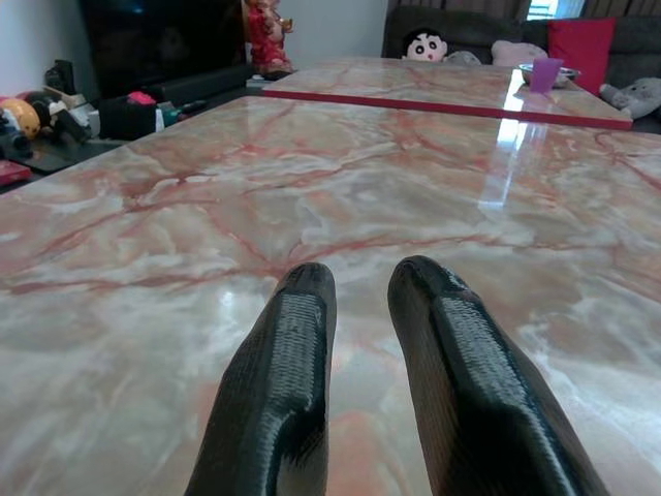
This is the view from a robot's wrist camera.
Q: Report the depth value at point (182,348).
(A) 14cm
(B) 8cm
(C) 5cm
(D) 25cm
A: (D) 25cm
Q: Can you estimate how far point (182,348) is from point (56,264)?
(A) 22cm
(B) 15cm
(C) 32cm
A: (B) 15cm
Q: Pick the nearer of point (137,238) and point (377,190).
(A) point (377,190)
(B) point (137,238)
A: (B) point (137,238)
Q: Estimate the distance from the camera to point (56,264).
(A) 7cm
(B) 33cm
(C) 11cm
(D) 19cm
A: (B) 33cm
Q: Identify whichever of point (377,222) and point (575,388) lies farther from the camera.
(A) point (377,222)
(B) point (575,388)
A: (A) point (377,222)
